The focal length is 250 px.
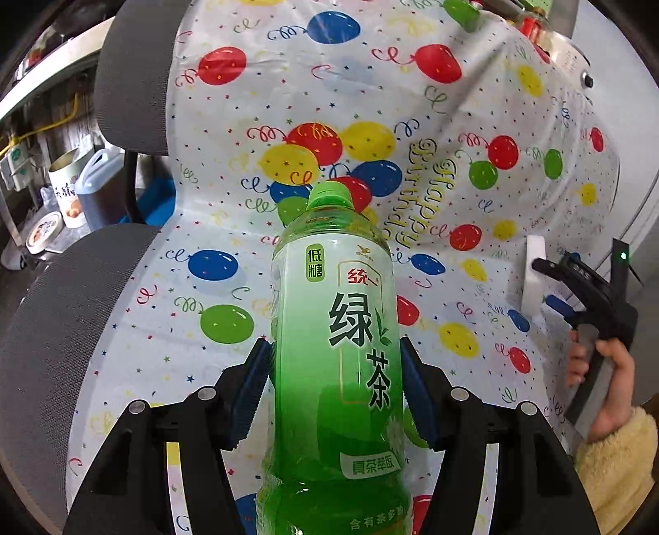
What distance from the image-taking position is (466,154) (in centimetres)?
21.1

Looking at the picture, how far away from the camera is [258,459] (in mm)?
120

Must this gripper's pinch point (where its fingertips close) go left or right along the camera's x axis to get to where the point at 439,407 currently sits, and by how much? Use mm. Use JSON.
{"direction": "right", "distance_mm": 34}

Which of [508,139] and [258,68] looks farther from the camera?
[508,139]

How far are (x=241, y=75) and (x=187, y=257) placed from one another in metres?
0.179

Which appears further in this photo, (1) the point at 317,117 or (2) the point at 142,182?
(2) the point at 142,182

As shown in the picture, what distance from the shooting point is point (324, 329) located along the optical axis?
0.094m

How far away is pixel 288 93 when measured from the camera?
0.168m

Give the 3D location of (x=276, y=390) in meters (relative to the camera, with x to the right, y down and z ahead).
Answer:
(-0.021, 0.041, 0.088)

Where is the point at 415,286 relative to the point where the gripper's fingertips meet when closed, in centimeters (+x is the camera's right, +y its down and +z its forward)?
(8.8, -2.8, 12.6)

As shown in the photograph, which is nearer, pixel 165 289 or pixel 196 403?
pixel 196 403

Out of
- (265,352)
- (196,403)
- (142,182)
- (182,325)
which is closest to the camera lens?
(196,403)

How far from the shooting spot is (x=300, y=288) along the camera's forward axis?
0.340ft

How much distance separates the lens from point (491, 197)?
0.246 m

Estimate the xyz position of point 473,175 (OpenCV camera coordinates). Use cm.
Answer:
(15.3, -11.3, 22.7)

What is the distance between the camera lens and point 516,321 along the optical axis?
0.265 metres

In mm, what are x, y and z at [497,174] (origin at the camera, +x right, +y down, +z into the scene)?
(186, -118, 224)

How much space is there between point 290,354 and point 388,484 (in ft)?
0.200

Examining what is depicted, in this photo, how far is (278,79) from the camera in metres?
0.160

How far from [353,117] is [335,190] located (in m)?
0.085

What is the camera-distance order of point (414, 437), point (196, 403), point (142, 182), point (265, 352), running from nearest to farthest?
1. point (196, 403)
2. point (265, 352)
3. point (414, 437)
4. point (142, 182)

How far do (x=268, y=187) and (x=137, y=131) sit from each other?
17.2cm

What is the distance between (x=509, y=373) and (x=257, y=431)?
0.785ft

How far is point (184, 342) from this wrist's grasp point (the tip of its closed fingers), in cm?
11.4

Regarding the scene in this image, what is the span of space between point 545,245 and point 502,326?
18.0cm

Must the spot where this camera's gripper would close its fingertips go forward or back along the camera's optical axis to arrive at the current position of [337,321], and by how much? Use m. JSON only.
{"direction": "back", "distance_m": 0.036}

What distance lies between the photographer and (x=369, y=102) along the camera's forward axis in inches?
6.73
